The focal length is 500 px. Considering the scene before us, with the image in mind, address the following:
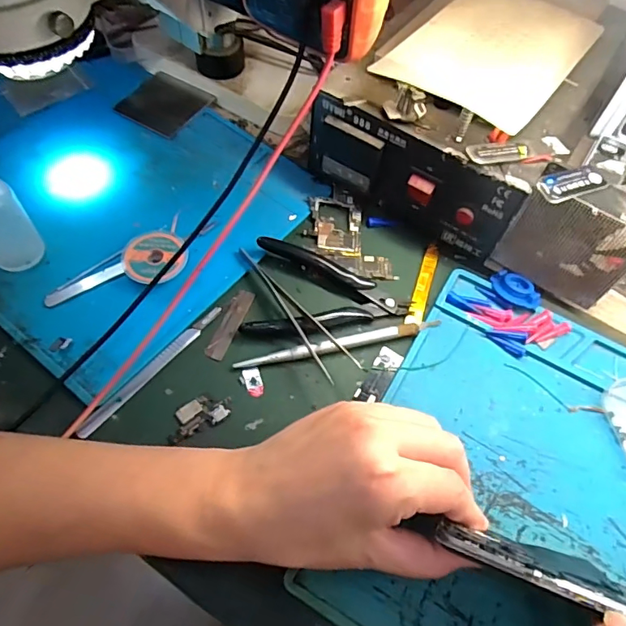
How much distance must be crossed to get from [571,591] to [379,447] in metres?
0.10

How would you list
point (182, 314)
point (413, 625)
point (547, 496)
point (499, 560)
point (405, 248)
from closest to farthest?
point (499, 560) → point (413, 625) → point (547, 496) → point (182, 314) → point (405, 248)

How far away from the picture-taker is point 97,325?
331mm

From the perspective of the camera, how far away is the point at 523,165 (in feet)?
1.05

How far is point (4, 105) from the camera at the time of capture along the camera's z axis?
424 mm

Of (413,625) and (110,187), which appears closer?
(413,625)

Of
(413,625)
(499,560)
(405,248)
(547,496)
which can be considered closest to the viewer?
(499,560)

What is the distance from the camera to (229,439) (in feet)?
1.01

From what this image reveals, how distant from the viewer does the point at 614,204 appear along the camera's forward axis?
0.30 meters

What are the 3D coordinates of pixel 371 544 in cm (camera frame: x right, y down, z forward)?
(2.8, 11.0, 23.6)

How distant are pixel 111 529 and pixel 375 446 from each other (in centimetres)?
13.4

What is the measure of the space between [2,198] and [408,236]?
0.28m

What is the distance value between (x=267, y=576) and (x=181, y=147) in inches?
12.99

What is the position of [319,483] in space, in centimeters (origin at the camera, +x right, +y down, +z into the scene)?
(0.3, 7.8, 22.7)

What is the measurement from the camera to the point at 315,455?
0.24 meters

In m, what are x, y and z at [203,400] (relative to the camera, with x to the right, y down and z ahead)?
(-0.069, 0.056, 0.314)

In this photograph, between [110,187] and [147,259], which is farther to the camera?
[110,187]

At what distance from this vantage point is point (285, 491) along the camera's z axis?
9.21 inches

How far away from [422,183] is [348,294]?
9.3cm

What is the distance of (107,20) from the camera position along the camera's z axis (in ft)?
1.55

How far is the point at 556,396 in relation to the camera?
0.33 meters

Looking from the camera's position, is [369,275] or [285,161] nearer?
[369,275]

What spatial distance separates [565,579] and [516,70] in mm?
309
